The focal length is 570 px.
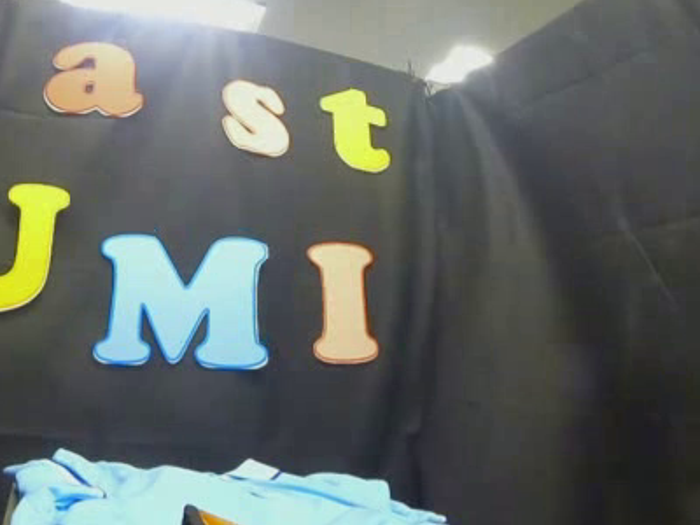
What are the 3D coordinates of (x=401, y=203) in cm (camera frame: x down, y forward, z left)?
(-15.7, 139.9, -13.3)

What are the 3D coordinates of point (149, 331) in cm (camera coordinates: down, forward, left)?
(16.0, 108.8, 39.7)

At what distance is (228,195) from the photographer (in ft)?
4.049

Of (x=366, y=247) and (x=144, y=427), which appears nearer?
(x=144, y=427)

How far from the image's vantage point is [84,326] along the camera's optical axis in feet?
3.397

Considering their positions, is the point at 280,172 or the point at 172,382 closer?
the point at 172,382

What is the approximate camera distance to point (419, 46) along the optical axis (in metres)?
3.115

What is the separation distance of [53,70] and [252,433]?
1031 mm

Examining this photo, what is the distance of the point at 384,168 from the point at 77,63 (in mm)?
787

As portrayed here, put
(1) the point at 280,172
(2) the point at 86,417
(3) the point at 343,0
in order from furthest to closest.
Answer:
(3) the point at 343,0 → (1) the point at 280,172 → (2) the point at 86,417

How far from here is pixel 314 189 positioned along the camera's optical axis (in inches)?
52.11

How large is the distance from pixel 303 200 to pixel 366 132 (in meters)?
0.302

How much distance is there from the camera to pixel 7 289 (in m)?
0.975

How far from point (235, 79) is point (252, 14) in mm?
1508

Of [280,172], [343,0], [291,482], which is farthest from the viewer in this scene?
[343,0]

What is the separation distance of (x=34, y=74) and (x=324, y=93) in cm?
72.3

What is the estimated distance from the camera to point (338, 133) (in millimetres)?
1409

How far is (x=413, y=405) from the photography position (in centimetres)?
125.1

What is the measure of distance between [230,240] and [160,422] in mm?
458

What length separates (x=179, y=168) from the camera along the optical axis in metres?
1.203

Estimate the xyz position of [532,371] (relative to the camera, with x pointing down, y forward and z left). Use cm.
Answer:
(22.2, 108.3, -38.3)

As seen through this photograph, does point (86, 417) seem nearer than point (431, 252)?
Yes

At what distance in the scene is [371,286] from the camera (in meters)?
1.305
